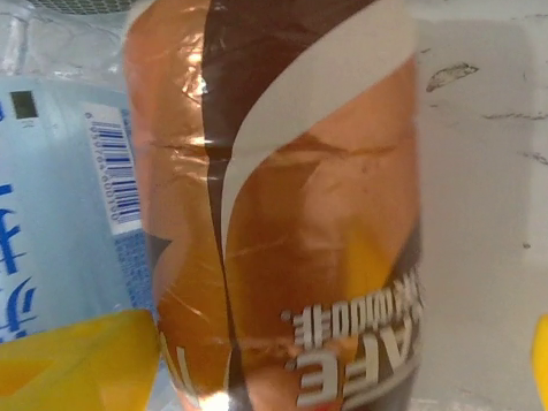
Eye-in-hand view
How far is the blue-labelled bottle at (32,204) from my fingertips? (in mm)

~73mm

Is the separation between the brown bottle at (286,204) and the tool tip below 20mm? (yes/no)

No

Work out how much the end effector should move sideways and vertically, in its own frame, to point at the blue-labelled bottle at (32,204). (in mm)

68mm to the left and 23mm up

